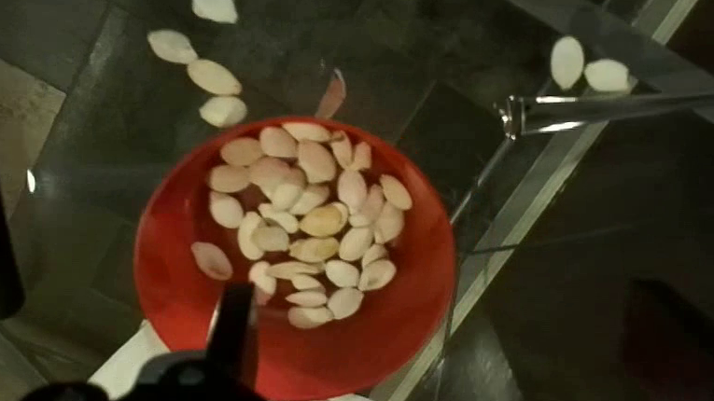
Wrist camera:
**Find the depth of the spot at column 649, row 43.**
11.3 in.

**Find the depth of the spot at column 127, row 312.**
12.5 in.

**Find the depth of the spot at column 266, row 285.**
11.9 in.

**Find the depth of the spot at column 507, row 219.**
12.4 in.

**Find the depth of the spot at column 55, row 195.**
11.5 in.

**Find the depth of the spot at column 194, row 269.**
11.5 in.

